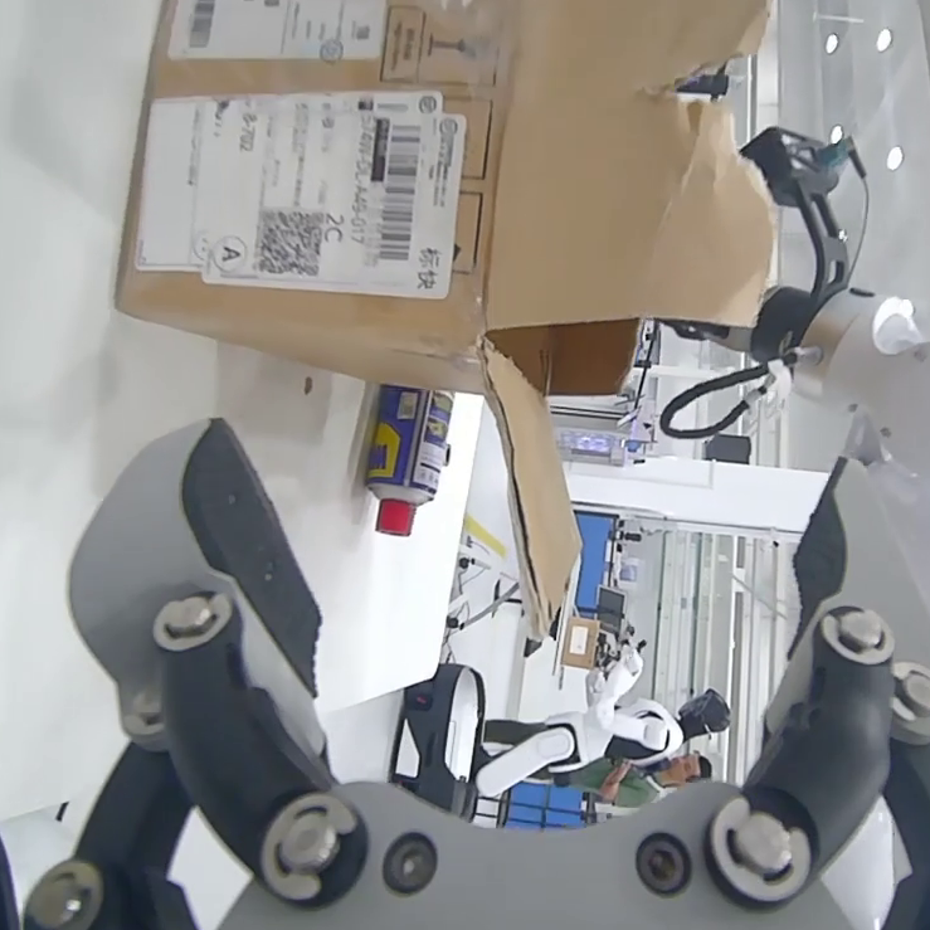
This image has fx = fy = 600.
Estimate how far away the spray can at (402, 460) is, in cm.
54.4
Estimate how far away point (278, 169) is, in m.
0.237
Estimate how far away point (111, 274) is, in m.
0.250
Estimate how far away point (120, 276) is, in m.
0.253
